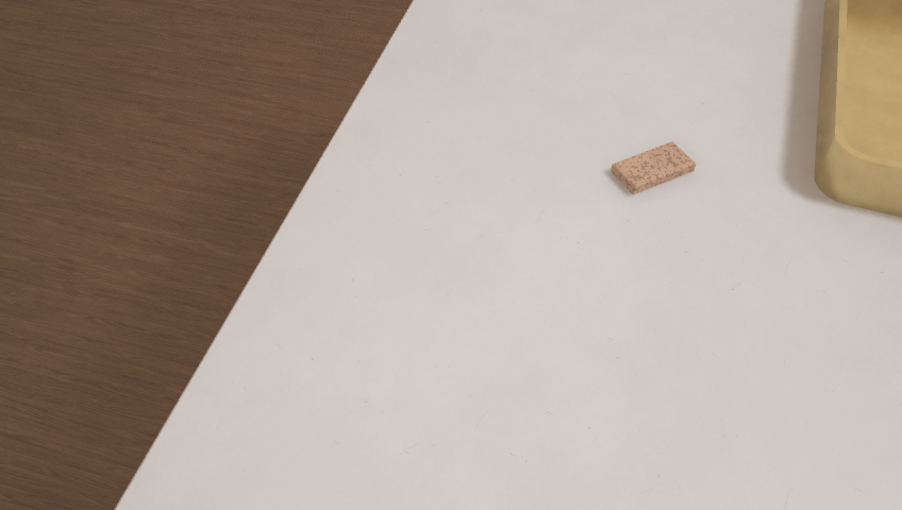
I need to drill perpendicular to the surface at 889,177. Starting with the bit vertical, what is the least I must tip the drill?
90°.

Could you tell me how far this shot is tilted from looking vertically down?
41°.

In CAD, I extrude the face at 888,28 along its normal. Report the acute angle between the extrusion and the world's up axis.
0°.

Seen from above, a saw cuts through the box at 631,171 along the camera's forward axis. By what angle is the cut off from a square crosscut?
28°.

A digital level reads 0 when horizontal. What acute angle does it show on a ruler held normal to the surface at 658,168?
90°.

